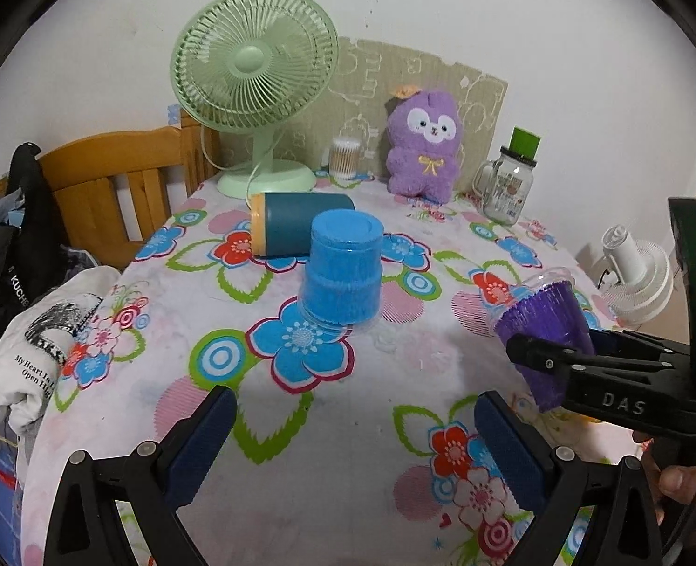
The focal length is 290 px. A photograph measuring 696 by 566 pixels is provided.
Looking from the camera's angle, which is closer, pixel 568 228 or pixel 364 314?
pixel 364 314

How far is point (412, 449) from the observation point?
0.16m

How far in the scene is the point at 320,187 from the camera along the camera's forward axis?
1.573ft

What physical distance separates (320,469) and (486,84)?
2.203 feet

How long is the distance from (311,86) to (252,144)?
0.25 meters

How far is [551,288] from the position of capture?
0.488 feet

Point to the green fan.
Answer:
(253, 60)

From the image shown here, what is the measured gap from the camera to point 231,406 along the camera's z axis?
0.10 metres

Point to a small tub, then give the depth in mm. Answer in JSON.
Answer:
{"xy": [345, 158], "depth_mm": 509}

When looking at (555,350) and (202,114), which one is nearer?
(555,350)

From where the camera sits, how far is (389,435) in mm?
168

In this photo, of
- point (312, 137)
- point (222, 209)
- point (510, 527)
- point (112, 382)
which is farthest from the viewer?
point (312, 137)

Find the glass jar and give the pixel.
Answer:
(507, 186)

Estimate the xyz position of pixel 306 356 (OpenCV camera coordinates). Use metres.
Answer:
(-0.031, 0.055, 0.210)

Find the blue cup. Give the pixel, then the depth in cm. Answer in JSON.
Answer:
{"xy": [344, 272], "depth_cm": 20.5}

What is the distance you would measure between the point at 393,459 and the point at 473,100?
62.4 centimetres

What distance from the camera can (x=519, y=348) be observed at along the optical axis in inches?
5.91

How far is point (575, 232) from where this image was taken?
647 millimetres

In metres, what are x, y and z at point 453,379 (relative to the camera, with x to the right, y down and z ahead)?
(0.084, 0.076, 0.207)

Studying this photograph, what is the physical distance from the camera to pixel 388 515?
0.12m

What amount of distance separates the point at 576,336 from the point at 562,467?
127 mm
